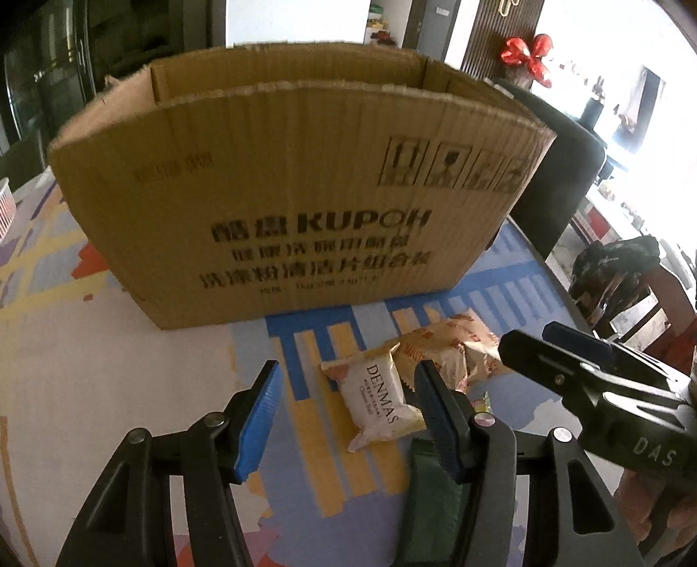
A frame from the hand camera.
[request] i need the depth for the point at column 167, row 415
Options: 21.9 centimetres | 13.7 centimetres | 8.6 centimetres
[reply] 13.7 centimetres
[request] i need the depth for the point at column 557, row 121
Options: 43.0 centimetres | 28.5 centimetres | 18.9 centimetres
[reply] 43.0 centimetres
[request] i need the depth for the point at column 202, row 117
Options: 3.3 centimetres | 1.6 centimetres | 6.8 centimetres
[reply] 6.8 centimetres
